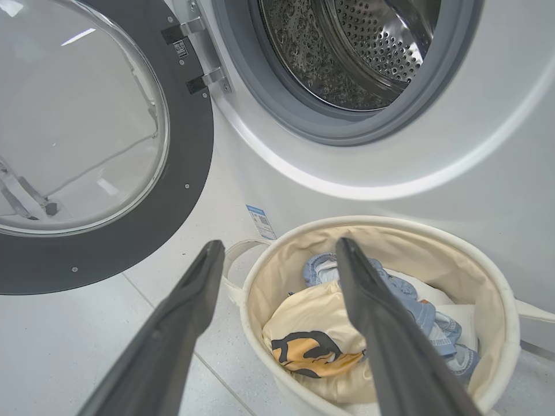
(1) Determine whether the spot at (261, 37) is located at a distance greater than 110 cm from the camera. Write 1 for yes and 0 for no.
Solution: 0
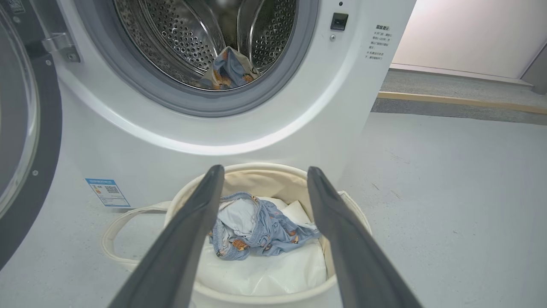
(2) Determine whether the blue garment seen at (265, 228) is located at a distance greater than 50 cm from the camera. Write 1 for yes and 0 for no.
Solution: 0
